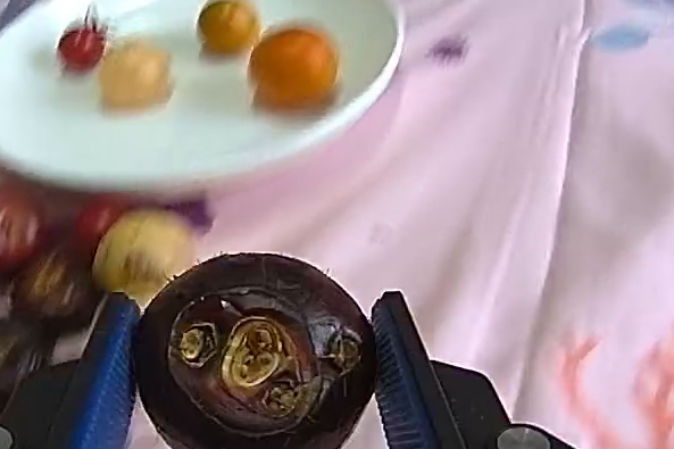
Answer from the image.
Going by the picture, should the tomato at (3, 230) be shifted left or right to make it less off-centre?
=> right
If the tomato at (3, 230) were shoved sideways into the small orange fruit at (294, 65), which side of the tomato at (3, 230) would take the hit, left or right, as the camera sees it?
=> right
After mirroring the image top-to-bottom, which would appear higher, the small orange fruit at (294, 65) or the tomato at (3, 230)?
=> the tomato
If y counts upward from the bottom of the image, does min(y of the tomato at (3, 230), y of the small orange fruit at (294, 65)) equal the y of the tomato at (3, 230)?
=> yes
